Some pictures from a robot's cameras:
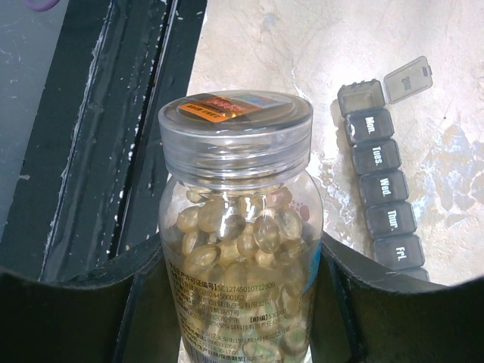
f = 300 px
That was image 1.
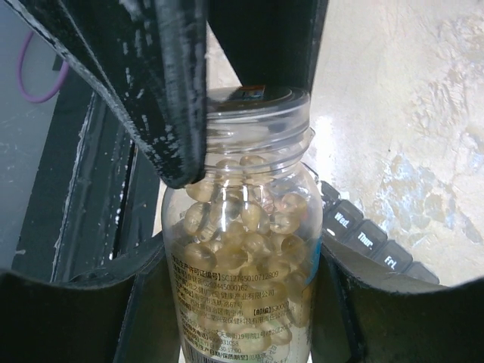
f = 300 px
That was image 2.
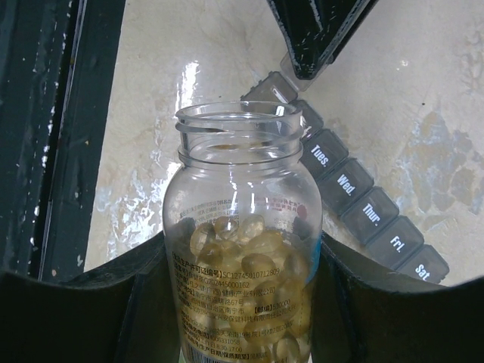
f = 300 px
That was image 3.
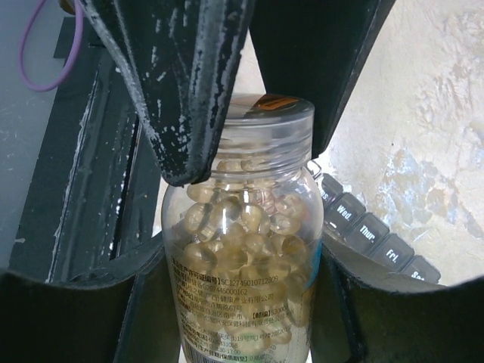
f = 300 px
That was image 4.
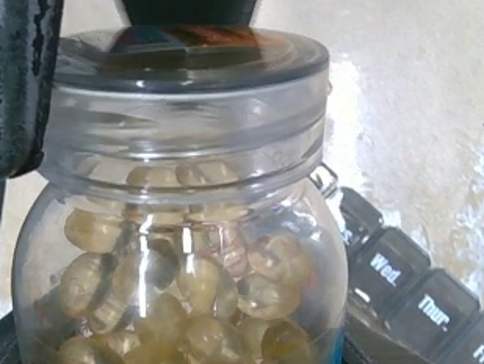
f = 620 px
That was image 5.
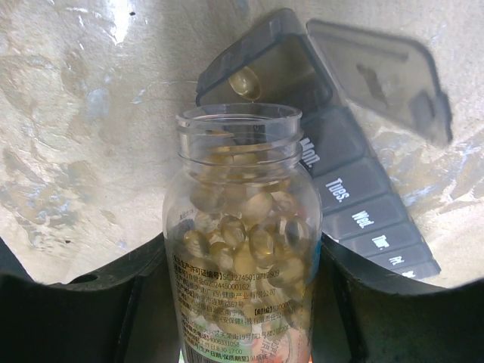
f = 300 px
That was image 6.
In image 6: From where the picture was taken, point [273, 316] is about 9.0 centimeters away.
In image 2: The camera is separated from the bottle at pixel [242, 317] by 8.6 centimeters.
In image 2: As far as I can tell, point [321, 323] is 10.0 centimeters from the camera.
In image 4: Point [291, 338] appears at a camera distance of 9.5 centimeters.
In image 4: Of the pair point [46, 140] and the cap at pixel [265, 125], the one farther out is point [46, 140].
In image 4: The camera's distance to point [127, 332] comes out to 6.5 centimeters.
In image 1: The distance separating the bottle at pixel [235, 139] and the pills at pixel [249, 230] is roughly 2.2 centimeters.
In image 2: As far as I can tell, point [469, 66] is 34.3 centimeters from the camera.
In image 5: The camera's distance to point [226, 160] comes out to 7.6 centimeters.
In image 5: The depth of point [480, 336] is 27.9 centimeters.
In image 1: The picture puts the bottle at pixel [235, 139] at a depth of 6.2 centimeters.
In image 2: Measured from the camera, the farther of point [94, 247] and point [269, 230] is point [94, 247].
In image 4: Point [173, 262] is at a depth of 8.8 centimeters.
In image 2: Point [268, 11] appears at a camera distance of 8.0 centimeters.
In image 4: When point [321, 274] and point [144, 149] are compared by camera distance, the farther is point [144, 149].
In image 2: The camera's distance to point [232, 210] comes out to 8.1 centimeters.
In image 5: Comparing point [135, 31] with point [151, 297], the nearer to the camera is point [151, 297].
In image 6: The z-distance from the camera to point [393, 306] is 5.2 centimeters.
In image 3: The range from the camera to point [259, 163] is 8.5 centimeters.
